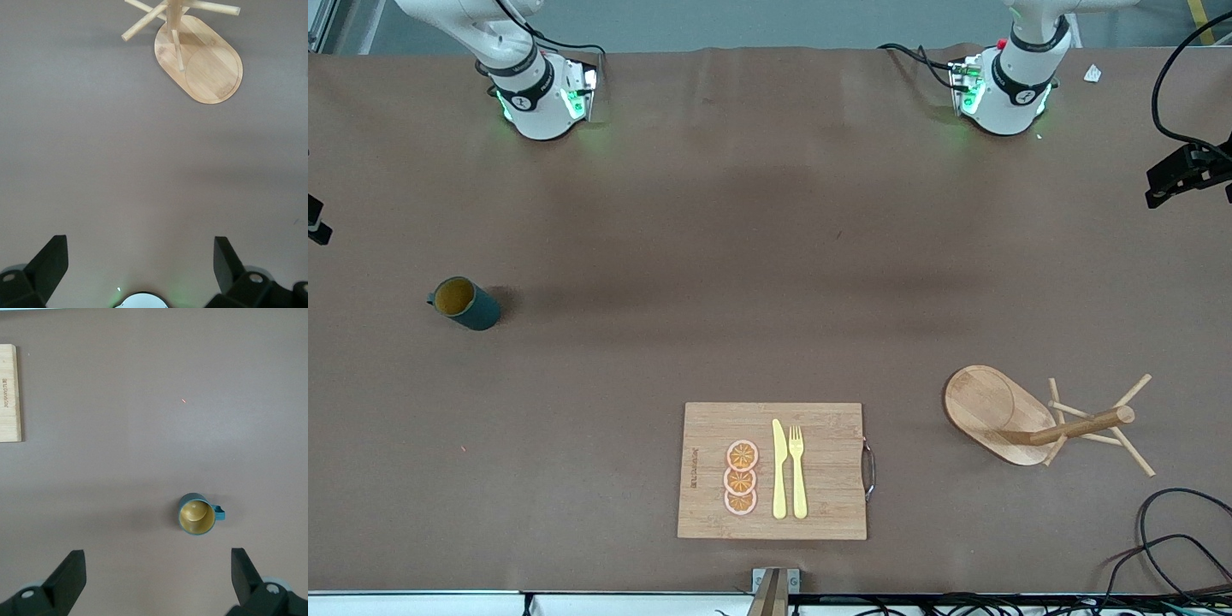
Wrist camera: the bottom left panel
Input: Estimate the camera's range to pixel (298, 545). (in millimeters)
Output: 608 mm.
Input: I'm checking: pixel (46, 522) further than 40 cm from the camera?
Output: Yes.
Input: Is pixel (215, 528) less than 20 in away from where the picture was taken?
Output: No.
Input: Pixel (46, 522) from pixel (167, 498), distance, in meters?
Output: 0.321 m.
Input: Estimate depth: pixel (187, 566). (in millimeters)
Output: 639 mm.
